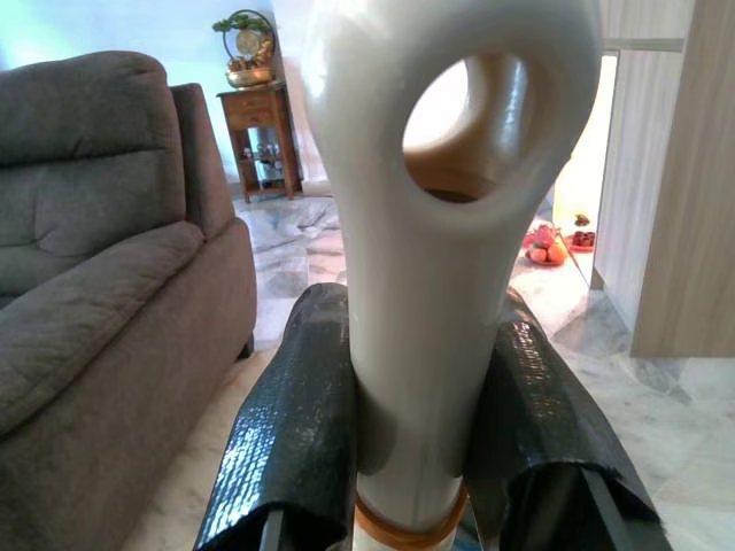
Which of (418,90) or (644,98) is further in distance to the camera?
(644,98)

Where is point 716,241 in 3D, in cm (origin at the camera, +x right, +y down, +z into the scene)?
(83.3, -7.7, 113.5)

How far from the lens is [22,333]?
0.807 meters

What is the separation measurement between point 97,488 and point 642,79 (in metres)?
1.547

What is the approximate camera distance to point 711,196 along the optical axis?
3.568 ft

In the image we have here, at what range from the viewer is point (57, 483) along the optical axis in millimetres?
791

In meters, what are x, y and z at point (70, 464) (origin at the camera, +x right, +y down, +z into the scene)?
(-0.518, 0.328, 0.800)

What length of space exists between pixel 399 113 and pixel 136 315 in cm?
96.0

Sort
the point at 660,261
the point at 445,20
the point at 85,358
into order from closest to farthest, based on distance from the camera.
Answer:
1. the point at 445,20
2. the point at 85,358
3. the point at 660,261

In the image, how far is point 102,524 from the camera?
0.840m

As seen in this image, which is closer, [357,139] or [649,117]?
[357,139]

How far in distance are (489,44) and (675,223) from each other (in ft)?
4.205

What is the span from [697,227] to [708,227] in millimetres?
22

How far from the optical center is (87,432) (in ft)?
2.681

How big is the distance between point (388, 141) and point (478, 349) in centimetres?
3.6

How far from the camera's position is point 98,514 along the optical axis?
83.1 centimetres

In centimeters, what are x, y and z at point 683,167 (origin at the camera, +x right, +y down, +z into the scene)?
(71.1, -24.3, 106.8)

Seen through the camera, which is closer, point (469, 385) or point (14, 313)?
point (469, 385)

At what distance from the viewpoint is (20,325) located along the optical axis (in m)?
0.820

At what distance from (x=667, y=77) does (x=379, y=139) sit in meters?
1.299

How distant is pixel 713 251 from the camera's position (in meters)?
1.146

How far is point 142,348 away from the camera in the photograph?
2.991 ft

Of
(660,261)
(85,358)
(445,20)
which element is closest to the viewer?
(445,20)
